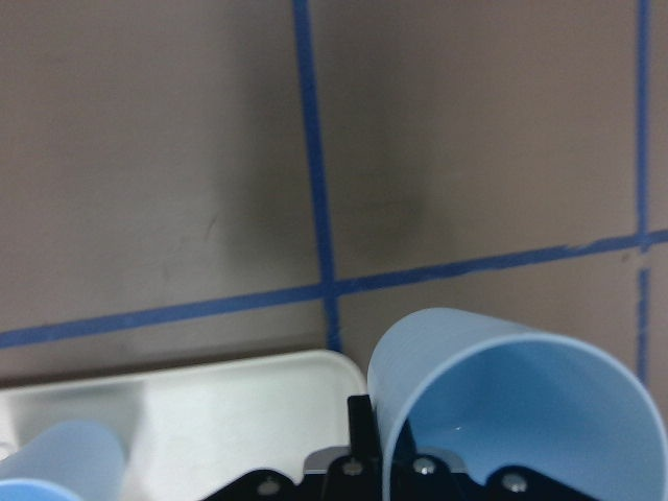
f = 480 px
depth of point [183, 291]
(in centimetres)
30.2

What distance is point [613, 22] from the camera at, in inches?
13.2

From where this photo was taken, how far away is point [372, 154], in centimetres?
31.5

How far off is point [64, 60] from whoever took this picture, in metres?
0.273

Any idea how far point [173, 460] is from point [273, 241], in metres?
0.155

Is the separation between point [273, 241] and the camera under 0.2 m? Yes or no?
no

